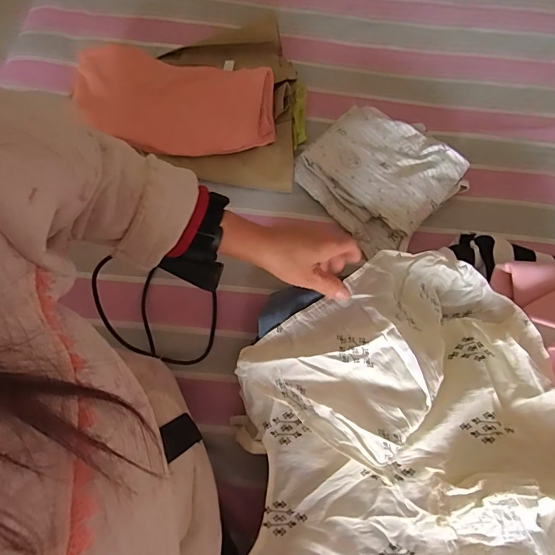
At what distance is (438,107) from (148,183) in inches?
22.69

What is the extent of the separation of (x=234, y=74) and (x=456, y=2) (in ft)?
1.617

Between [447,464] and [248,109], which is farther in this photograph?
[248,109]

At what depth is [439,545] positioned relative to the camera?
41.2 centimetres

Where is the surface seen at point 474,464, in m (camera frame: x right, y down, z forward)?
(0.207, 0.196, 0.427)

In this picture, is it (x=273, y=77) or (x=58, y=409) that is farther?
(x=273, y=77)

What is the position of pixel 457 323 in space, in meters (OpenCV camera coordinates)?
(0.221, 0.057, 0.499)

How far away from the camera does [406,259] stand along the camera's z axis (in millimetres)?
511

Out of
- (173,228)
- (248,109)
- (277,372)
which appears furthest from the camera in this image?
(248,109)

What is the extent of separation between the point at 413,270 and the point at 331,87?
395 mm

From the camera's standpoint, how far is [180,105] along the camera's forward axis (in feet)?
2.047

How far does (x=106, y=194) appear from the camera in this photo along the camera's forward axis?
342mm

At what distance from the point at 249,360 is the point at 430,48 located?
67.9 cm

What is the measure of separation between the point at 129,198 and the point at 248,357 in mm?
229

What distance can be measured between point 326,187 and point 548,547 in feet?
1.613

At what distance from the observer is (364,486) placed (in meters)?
0.428

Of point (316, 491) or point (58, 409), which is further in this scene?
point (316, 491)

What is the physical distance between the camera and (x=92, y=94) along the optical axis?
2.076ft

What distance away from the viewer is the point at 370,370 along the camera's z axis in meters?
0.443

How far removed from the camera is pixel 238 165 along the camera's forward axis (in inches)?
24.53

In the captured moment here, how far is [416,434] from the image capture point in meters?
0.429

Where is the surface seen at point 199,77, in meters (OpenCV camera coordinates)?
(-0.124, -0.316, 0.643)

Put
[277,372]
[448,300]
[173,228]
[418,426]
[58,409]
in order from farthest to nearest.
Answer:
1. [448,300]
2. [277,372]
3. [418,426]
4. [173,228]
5. [58,409]
